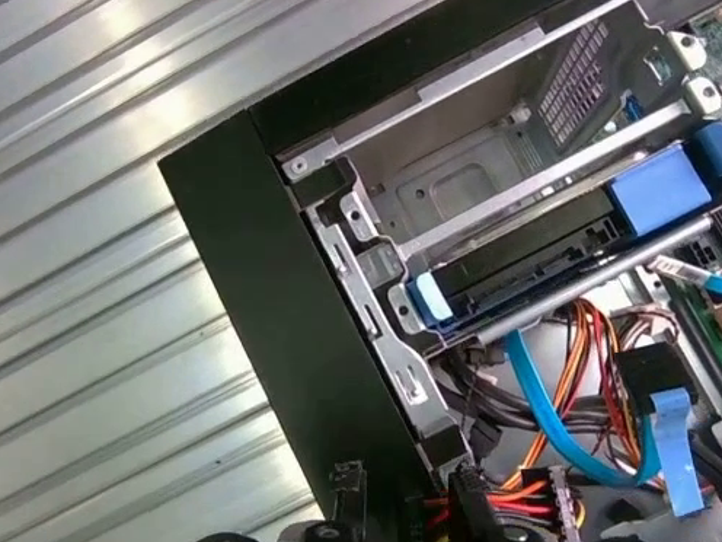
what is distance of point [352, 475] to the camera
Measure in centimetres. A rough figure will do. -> Roughly 15 centimetres from the viewpoint.
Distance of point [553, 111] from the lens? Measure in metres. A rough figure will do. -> It's roughly 0.31 metres from the lens.
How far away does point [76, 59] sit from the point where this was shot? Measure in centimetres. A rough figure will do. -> Roughly 39 centimetres.
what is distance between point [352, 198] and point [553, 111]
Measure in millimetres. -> 165 millimetres or so.
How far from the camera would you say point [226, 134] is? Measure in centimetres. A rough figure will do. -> Its depth is about 19 centimetres.
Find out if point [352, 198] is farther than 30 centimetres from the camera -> no
